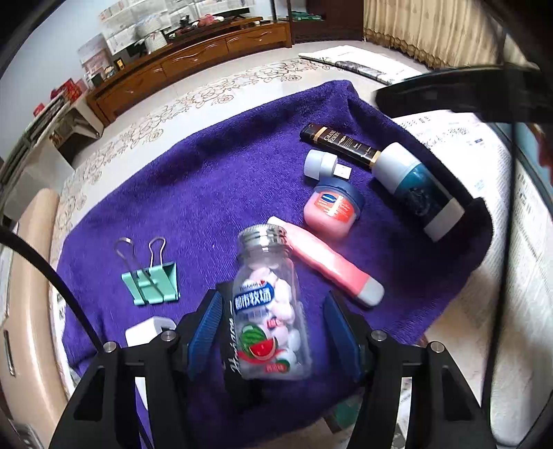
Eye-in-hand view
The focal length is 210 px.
After rotating the image a quarter turn to the left, would the small pink jar at (335, 204) sit above or below the green binder clip at (154, 284)?
Answer:
above
If a crop box centered on the small pink jar at (335, 204) were slid until it was centered on the green binder clip at (154, 284), would it slide right or left?
Answer:
left
